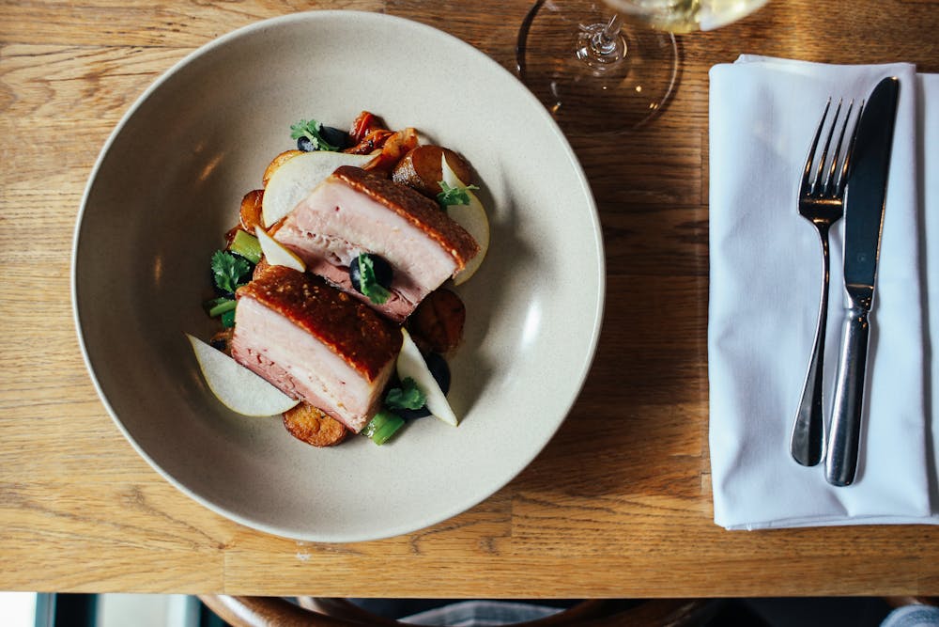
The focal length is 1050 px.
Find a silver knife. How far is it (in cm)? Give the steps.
Location: (859, 274)
Edges: (839, 483), (879, 83)
Apparent span = sqrt((879 - 839)^2 + (483 - 83)^2) = 402 px
True span: about 22.4 cm
Depth = focal length * true span / apparent span = 1050 * 22.4 / 402 = 58.5 cm
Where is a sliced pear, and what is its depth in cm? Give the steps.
Location: (468, 223)
Edges: (445, 157), (475, 273)
Apparent span = sqrt((475 - 445)^2 + (273 - 157)^2) = 120 px
True span: about 6.6 cm
Depth = focal length * true span / apparent span = 1050 * 6.6 / 120 = 57.8 cm
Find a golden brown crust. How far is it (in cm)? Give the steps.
Location: (329, 317)
Edges: (259, 275), (394, 356)
Apparent span = sqrt((394 - 259)^2 + (356 - 275)^2) = 157 px
True span: about 8.4 cm
Depth = focal length * true span / apparent span = 1050 * 8.4 / 157 = 56.2 cm
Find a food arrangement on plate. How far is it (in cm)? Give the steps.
Location: (346, 283)
Edges: (289, 430), (407, 128)
Apparent span = sqrt((407 - 289)^2 + (430 - 128)^2) = 324 px
True span: about 17.7 cm
Depth = focal length * true span / apparent span = 1050 * 17.7 / 324 = 57.4 cm
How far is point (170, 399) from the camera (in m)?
0.582
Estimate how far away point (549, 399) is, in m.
0.571
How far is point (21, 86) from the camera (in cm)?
59.9
